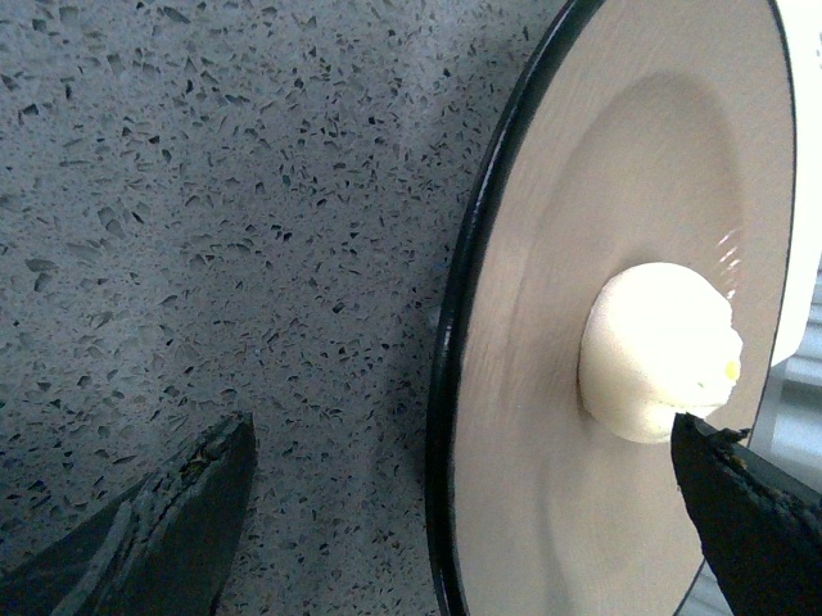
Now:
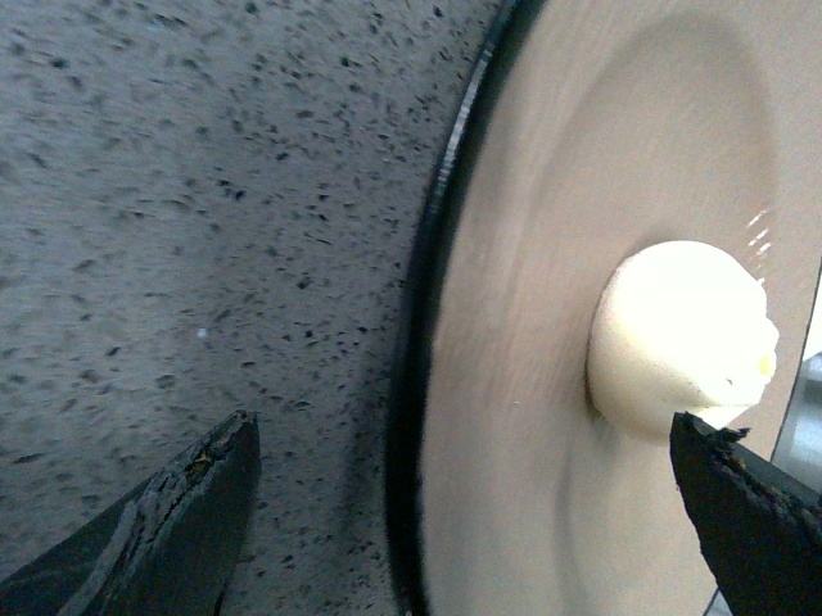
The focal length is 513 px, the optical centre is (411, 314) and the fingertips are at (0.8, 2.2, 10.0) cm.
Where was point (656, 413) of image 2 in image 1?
[640, 414]
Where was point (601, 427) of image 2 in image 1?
[591, 427]
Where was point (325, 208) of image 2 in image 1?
[355, 243]
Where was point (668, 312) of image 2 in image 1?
[648, 326]
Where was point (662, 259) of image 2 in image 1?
[644, 280]
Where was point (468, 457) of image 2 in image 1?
[483, 453]
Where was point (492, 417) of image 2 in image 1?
[501, 421]
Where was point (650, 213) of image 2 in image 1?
[632, 237]
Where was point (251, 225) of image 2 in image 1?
[296, 260]
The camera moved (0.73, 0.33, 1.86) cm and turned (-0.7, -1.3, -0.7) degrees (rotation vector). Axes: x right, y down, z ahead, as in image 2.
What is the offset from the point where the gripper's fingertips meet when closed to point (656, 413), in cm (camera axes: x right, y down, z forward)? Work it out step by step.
Match in image 1: (640, 414)
Lens distortion: small
Corrected for the turn = (640, 414) rotated by (0.7, 1.3, 0.7) degrees = (652, 411)
Disparity in x = 652 - 656 = -4 px, too small to triangulate
Depth ≈ 12.9 cm
Right of the camera = (x - centre x) × depth / focal length = (656 - 411) × 12.9 / 513 = 6.2 cm
Down from the camera = (y - centre y) × depth / focal length = (413 - 314) × 12.9 / 513 = 2.5 cm
Offset = (right, down, depth) - fingertips = (6.2, 2.5, 12.9) - (0.8, 2.2, 10.0) = (5.4, 0.3, 2.9) cm
Between the fingers? no
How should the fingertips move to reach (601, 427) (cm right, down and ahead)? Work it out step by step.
Match in image 1: (591, 427)
Lens distortion: small
Corrected for the turn = (591, 427) rotated by (0.7, 1.3, 0.7) degrees = (602, 424)
Disparity in y = 424 - 427 = -3 px, too small to triangulate
Depth ≈ 15.6 cm
Right of the camera = (x - centre x) × depth / focal length = (601 - 411) × 15.6 / 513 = 5.8 cm
Down from the camera = (y - centre y) × depth / focal length = (427 - 314) × 15.6 / 513 = 3.4 cm
Offset = (right, down, depth) - fingertips = (5.8, 3.4, 15.6) - (0.8, 2.2, 10.0) = (5.0, 1.2, 5.6) cm
Between the fingers? no
